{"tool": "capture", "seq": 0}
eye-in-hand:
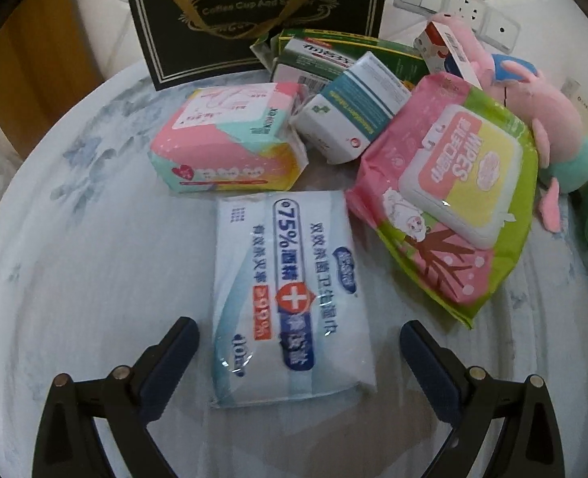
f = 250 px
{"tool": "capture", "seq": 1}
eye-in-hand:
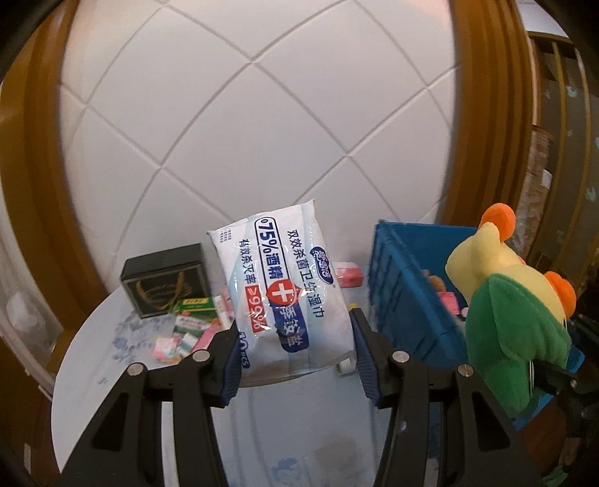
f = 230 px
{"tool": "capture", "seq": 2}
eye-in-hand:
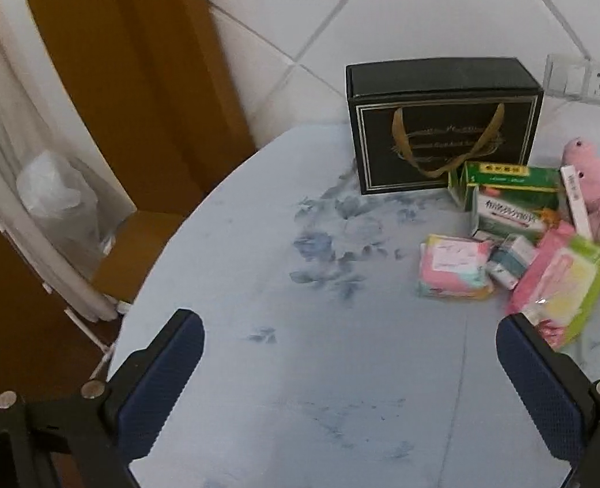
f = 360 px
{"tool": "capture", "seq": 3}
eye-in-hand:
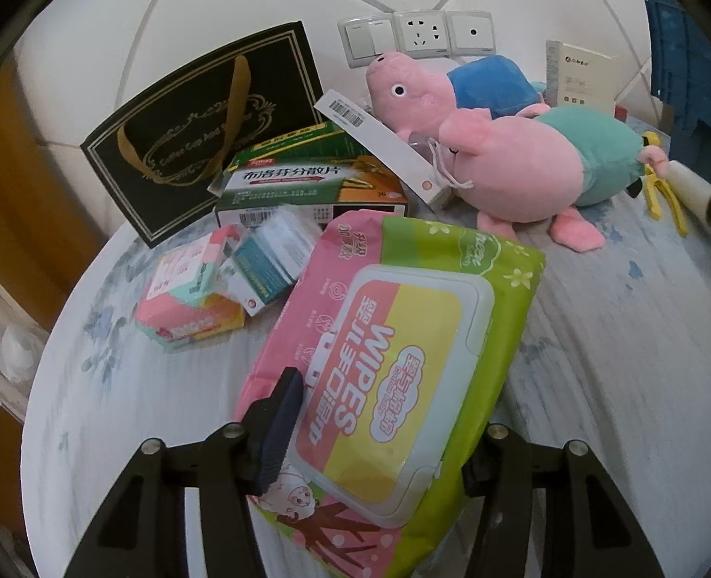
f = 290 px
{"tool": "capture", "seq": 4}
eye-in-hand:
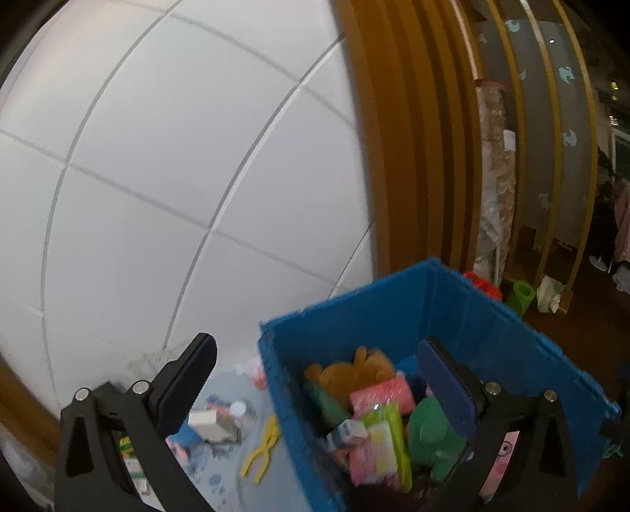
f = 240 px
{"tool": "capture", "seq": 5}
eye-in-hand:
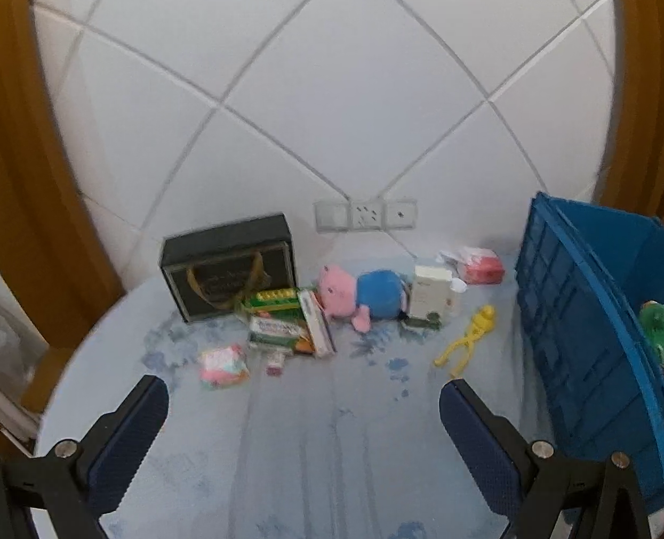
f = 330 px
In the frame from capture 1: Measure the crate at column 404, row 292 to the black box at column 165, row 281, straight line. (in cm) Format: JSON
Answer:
{"result_cm": 63.8}
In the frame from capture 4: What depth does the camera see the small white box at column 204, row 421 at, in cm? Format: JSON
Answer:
{"result_cm": 41.3}
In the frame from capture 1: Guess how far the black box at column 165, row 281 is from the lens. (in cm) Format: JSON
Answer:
{"result_cm": 60.7}
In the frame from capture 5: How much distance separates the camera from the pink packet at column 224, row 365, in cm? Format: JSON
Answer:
{"result_cm": 57.2}
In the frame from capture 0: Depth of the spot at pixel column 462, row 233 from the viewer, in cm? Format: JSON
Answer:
{"result_cm": 10.4}
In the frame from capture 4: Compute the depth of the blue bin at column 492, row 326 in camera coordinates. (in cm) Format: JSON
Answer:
{"result_cm": 35.1}
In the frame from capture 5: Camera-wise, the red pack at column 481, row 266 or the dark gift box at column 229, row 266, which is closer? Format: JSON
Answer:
{"result": "dark gift box"}
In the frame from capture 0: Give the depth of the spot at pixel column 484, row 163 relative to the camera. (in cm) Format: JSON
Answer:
{"result_cm": 10.8}
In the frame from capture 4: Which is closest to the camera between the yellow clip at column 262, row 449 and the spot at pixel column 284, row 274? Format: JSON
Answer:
{"result": "yellow clip at column 262, row 449"}
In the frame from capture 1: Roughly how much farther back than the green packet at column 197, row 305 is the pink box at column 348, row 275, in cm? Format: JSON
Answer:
{"result_cm": 14.4}
